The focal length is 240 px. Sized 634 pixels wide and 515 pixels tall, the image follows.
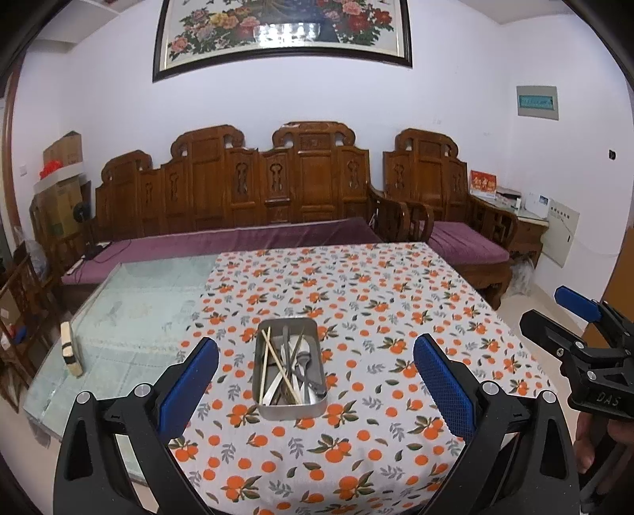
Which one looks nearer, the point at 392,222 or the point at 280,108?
the point at 392,222

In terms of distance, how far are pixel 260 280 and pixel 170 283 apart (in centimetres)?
32.2

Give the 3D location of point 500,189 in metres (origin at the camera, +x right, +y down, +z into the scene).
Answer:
(1.514, -0.661, 1.502)

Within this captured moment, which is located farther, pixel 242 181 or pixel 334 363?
pixel 242 181

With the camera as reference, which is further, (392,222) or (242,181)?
(242,181)

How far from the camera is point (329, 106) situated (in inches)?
51.65

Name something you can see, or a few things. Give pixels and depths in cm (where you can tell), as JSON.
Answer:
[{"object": "white tablecloth", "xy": [377, 317], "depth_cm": 58.3}, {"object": "matching armchair", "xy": [443, 197], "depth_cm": 154.2}, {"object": "framed flower painting", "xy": [283, 31]}, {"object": "carved wooden sofa", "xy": [246, 190], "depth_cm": 143.6}, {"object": "rectangular metal tray", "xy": [291, 408], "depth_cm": 33.1}]

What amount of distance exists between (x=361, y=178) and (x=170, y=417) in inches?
62.69

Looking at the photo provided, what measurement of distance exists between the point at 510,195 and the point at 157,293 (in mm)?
2336

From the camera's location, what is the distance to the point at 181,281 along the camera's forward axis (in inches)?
28.62

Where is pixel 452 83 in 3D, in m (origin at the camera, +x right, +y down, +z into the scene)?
(1.027, -1.402, 1.216)

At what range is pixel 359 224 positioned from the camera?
1.44 m

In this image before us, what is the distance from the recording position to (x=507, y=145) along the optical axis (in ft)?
4.65

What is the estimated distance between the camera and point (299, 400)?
1.207 ft

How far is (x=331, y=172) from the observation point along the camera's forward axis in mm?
1454

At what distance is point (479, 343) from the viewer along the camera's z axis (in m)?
0.47

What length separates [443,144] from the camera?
1.43 metres

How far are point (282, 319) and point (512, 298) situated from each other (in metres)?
1.80
